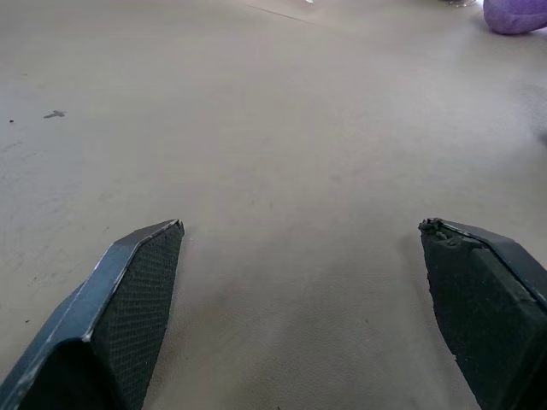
1. quick check: pixel x=513, y=135 or pixel x=83, y=243 closer to cam?
Pixel x=83, y=243.
2. am i right that pixel x=501, y=287 is further from camera than pixel x=232, y=231
No.
3. Is pixel x=260, y=172 further away from the camera than pixel x=317, y=131?
No.
4. Pixel x=203, y=369 — depth?
8.3 centimetres.
